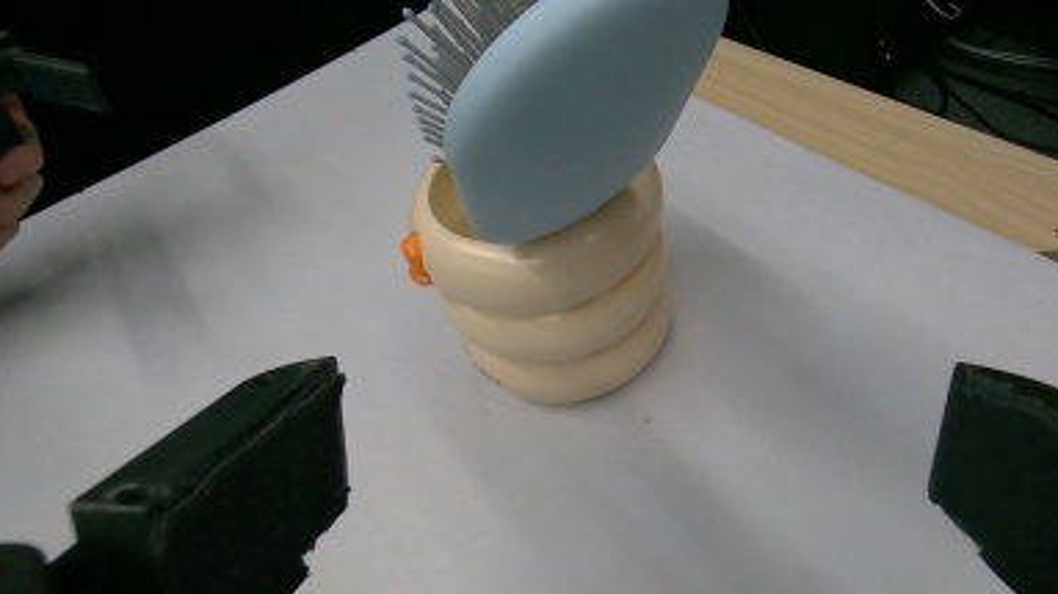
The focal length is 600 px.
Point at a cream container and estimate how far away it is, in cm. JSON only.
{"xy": [553, 299], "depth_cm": 21.9}
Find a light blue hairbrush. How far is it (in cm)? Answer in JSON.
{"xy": [553, 78], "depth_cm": 12.7}
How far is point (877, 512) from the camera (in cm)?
22.8
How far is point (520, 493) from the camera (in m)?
0.260
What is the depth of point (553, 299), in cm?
21.9
